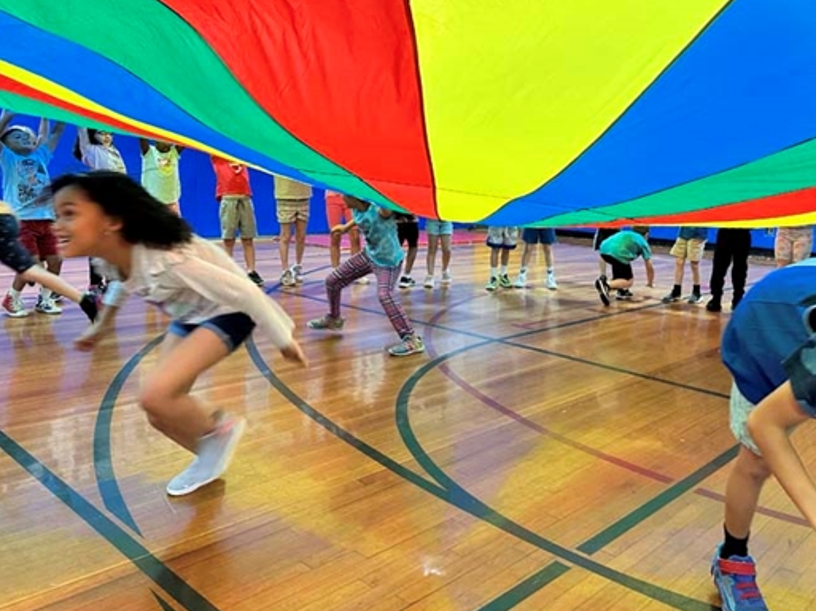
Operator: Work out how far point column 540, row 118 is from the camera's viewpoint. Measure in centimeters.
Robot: Its depth is about 150.4 cm.
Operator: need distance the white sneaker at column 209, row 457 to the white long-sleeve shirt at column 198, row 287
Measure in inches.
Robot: Around 17.8 in.
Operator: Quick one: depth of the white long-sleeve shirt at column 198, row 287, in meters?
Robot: 1.720 m.
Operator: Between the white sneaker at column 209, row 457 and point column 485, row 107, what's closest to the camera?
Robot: Point column 485, row 107 is closer to the camera.
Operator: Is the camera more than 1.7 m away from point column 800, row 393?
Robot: no
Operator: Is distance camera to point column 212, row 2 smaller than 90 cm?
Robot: no
